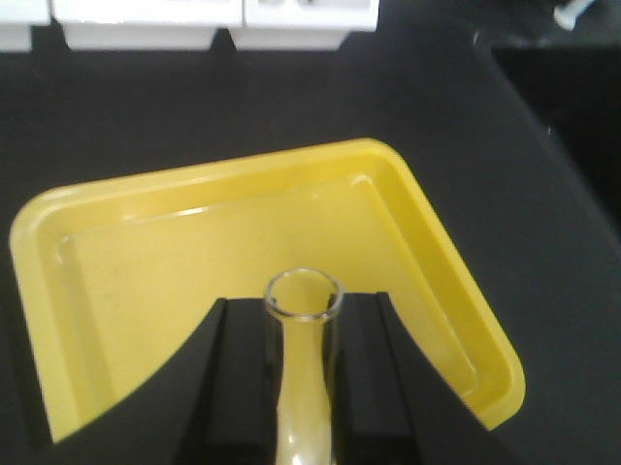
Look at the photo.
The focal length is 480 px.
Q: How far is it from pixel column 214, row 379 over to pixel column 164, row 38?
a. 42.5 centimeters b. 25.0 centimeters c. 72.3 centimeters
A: a
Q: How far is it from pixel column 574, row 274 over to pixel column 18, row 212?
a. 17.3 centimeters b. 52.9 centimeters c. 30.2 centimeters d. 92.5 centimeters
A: b
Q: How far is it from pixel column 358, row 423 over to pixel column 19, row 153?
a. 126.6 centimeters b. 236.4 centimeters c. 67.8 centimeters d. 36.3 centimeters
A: d
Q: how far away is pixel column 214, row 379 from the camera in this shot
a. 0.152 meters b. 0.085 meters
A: b
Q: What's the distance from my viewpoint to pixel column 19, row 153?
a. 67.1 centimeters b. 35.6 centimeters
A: b
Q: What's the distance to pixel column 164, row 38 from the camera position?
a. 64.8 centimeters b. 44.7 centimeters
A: b
